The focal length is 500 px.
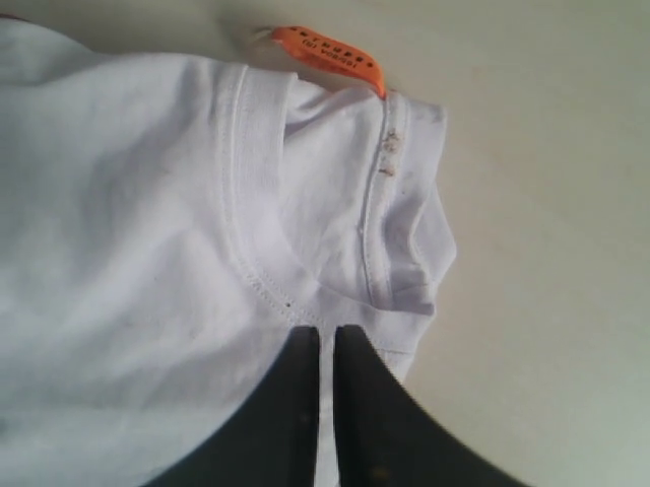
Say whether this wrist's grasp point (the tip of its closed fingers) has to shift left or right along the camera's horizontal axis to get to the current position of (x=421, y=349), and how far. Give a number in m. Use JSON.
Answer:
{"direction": "right", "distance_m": 0.041}

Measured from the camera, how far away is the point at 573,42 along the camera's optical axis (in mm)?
232

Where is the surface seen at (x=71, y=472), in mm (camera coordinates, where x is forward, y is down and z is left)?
(182, 90, 91)

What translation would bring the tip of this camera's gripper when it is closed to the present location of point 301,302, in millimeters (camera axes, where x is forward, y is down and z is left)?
(84, -1, 11)

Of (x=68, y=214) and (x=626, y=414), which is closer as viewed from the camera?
(x=68, y=214)

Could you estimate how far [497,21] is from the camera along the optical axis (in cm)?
22.9

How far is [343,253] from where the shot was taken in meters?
0.207

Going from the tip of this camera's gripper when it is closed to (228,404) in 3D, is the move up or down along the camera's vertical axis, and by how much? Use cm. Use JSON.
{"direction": "down", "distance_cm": 3.8}

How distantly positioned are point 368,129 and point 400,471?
0.144m

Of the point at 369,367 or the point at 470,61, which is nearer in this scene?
the point at 369,367

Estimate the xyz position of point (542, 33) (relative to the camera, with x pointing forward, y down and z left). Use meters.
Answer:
(0.231, -0.086, -0.100)

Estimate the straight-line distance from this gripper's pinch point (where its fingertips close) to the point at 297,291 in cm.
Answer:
8.5

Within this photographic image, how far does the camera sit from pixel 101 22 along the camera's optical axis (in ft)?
0.682

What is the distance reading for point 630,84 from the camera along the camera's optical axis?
23.5 cm

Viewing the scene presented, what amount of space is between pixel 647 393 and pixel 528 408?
0.189ft

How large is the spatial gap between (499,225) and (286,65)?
0.117m

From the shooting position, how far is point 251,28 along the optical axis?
21.6 centimetres

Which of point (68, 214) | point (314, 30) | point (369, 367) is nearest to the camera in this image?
point (369, 367)

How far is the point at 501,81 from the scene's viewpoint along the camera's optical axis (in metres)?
0.228

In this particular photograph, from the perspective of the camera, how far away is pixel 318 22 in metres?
0.219

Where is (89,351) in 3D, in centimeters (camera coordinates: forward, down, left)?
(18.2, 4.7, 8.4)

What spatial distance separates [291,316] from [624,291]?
15.3 cm

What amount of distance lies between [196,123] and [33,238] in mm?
67

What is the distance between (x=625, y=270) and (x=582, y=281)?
0.022 m

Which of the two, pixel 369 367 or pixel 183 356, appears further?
pixel 183 356

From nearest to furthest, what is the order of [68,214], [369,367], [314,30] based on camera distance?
[369,367], [68,214], [314,30]

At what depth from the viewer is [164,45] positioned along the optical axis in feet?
0.691
